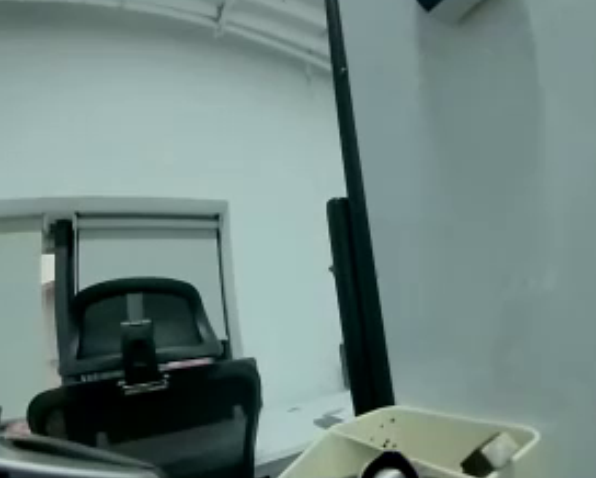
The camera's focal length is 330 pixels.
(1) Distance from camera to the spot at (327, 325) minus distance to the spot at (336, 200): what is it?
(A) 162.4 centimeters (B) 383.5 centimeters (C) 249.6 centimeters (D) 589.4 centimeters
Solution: (A)
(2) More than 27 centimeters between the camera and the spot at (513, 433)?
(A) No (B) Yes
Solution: (A)
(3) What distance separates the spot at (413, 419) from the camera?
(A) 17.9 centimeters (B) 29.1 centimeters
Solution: (A)
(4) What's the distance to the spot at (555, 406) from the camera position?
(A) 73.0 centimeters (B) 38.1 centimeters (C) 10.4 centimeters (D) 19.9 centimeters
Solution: (C)
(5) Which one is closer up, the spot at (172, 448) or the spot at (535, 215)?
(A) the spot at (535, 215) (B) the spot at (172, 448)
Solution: (A)
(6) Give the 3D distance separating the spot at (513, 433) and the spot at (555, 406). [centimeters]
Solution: 2.6 centimeters
